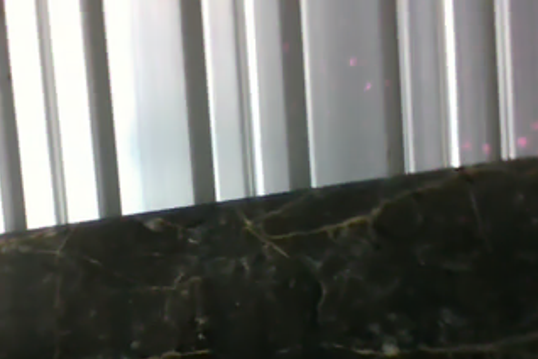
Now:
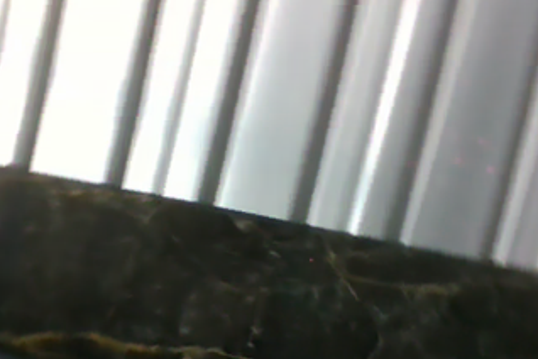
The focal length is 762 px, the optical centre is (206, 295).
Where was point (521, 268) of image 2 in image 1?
[433, 169]
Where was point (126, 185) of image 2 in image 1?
[28, 227]
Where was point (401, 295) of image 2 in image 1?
[328, 236]
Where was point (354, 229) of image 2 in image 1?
[261, 191]
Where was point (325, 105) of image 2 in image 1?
[190, 81]
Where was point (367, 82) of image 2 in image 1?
[222, 44]
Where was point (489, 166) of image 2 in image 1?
[367, 83]
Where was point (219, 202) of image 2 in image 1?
[125, 211]
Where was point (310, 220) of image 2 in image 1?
[217, 197]
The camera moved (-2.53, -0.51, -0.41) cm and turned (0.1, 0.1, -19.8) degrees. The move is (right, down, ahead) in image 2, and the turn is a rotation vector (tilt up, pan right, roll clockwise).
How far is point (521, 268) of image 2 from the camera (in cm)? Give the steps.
In image 1: (433, 169)
Lens distortion: small
With the camera's turn undone = (433, 169) rotated by (-0.1, -0.1, 19.8) degrees = (461, 254)
Shift in x = 461 - 521 = -60 px
Pixels from centre = 461 - 206 = 255 px
Depth = (focal length · move right - pixels from centre · move ahead) / shift = (762 · (-2.53) - 255 · (-0.41)) / (-60) = (-1927.86 - (-104.55)) / (-60) = -1823.31 / (-60) = 30.4 cm
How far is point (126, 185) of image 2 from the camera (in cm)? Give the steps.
In image 1: (28, 227)
Lens distortion: small
With the camera's turn undone = (28, 227) rotated by (-0.1, -0.1, 19.8) degrees = (60, 172)
Shift in x = 60 - 126 = -66 px
Pixels from centre = 60 - 206 = -146 px
Depth = (focal length · move right - pixels from centre · move ahead) / shift = (762 · (-2.53) - (-146) · (-0.41)) / (-66) = (-1927.86 - 59.86) / (-66) = -1987.72 / (-66) = 30.1 cm
